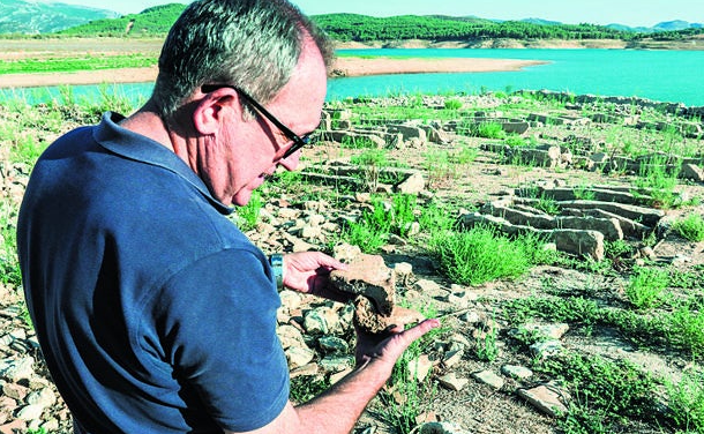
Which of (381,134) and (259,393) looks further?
(381,134)

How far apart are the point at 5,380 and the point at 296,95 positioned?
107 inches

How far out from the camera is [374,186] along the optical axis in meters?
6.81

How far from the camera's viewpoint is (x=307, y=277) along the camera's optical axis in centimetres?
263

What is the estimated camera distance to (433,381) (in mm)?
3292

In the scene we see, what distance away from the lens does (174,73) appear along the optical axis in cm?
147

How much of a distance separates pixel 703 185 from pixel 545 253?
13.0 feet

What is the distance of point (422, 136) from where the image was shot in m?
9.91

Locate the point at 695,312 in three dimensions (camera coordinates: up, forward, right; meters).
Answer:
(-0.65, 4.01, 2.35)

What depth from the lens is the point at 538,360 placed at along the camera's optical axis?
339cm

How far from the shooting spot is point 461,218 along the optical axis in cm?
575

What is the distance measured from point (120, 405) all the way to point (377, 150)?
6795mm

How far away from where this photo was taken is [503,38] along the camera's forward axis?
7317cm

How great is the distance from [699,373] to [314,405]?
262 cm

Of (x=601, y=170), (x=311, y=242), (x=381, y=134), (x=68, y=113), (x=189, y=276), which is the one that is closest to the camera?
(x=189, y=276)

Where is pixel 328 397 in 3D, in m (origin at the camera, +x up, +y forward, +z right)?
(-0.54, 1.75, -0.07)

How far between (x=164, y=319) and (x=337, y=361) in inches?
88.2

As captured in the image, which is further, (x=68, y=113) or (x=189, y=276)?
(x=68, y=113)

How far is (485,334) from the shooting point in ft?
12.1

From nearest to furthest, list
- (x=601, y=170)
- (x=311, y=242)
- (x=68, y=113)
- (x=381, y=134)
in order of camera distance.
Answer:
1. (x=311, y=242)
2. (x=601, y=170)
3. (x=381, y=134)
4. (x=68, y=113)

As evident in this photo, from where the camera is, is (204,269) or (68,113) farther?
(68,113)

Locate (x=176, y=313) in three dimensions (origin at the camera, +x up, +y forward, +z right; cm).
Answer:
(-20, 122, -37)

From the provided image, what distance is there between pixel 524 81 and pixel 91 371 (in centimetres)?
3124
